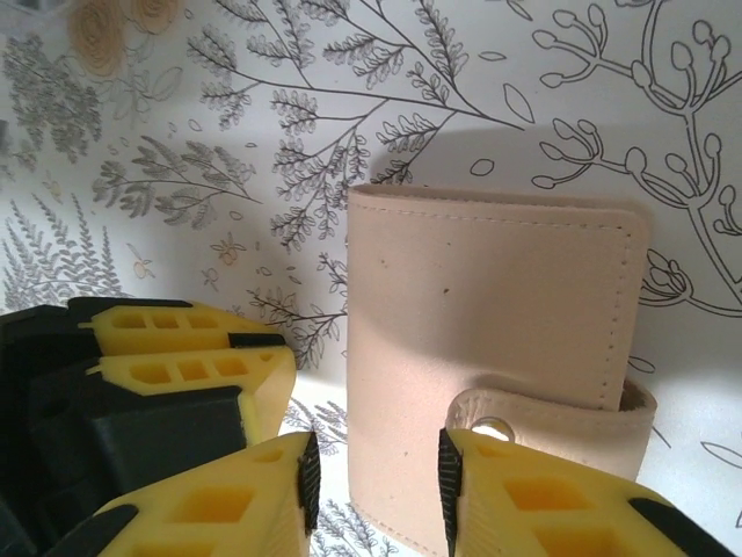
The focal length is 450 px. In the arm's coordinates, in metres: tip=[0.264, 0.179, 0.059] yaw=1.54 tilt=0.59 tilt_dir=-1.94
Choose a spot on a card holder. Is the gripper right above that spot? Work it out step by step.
Card holder: at (499, 291)
Going straight down, the gripper lands at: (431, 399)
Error right in the image ≈ 0.015 m
Error up in the image ≈ 0.030 m
Image right, in the arm's axes = (cos(yaw), sin(yaw)) = (cos(1.54), sin(1.54)) = (0.031, 1.000)
Image up, in the arm's axes = (-sin(yaw), cos(yaw)) = (-1.000, 0.031)
Move = error right * image right + error up * image up = 0.015 * (0.031, 1.000) + 0.030 * (-1.000, 0.031) = (-0.030, 0.016) m
New position = tip + move = (0.264, 0.179) + (-0.030, 0.016) = (0.234, 0.195) m
Distance to move = sqrt((-0.030)^2 + 0.016^2) = 0.034 m
Lined up (within 0.02 m)? 0.034 >= 0.02, so no
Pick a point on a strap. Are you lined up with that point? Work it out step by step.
Strap: at (557, 404)
Going straight down, the gripper lands at: (431, 399)
Error right in the image ≈ 0.030 m
Error up in the image ≈ 0.008 m
Image right, in the arm's axes = (cos(yaw), sin(yaw)) = (cos(1.54), sin(1.54)) = (0.031, 1.000)
Image up, in the arm's axes = (-sin(yaw), cos(yaw)) = (-1.000, 0.031)
Move = error right * image right + error up * image up = 0.030 * (0.031, 1.000) + 0.008 * (-1.000, 0.031) = (-0.007, 0.030) m
New position = tip + move = (0.264, 0.179) + (-0.007, 0.030) = (0.257, 0.209) m
Distance to move = sqrt((-0.007)^2 + 0.030^2) = 0.031 m
Lined up (within 0.02 m)? 0.031 >= 0.02, so no
